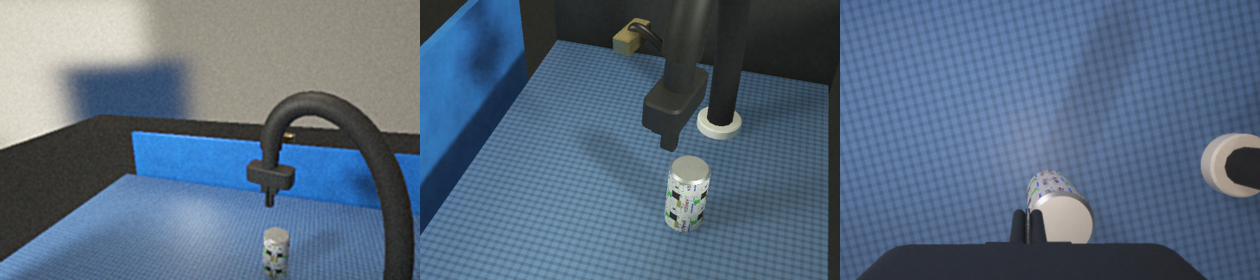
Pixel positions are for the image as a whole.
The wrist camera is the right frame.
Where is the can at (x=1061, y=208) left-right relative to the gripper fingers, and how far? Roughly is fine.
right by 3 centimetres
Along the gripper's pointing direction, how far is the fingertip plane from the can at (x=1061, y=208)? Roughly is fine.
approx. 6 centimetres
